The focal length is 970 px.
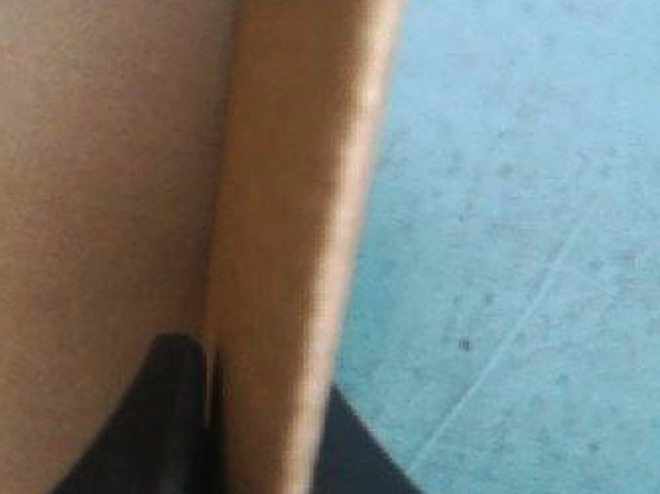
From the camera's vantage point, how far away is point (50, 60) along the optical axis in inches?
6.61

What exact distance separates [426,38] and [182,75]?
0.045m

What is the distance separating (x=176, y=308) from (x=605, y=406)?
8.3 centimetres

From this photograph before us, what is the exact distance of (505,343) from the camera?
0.191m

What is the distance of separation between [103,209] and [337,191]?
0.106 metres

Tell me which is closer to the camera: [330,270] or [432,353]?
[330,270]

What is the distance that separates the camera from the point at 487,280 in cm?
18.8

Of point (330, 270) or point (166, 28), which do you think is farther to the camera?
point (166, 28)

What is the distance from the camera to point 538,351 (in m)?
0.192

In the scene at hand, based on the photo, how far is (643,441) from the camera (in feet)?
0.650

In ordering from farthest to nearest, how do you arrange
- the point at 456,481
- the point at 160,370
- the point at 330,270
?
the point at 456,481 > the point at 160,370 > the point at 330,270

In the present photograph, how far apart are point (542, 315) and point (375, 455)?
0.104 metres

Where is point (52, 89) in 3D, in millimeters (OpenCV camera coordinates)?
(-50, -28, 169)

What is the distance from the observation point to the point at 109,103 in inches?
6.73

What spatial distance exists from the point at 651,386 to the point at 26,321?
0.118 metres

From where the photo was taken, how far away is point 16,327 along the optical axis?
6.96 inches

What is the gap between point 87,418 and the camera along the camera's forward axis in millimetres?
182

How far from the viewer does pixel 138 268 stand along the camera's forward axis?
178 mm

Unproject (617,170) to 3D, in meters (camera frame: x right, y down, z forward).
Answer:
(0.053, -0.015, 0.188)

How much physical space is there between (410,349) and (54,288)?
0.067 m

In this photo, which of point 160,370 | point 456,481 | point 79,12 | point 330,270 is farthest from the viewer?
point 456,481

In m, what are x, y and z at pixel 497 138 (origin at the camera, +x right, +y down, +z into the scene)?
(0.031, -0.020, 0.183)
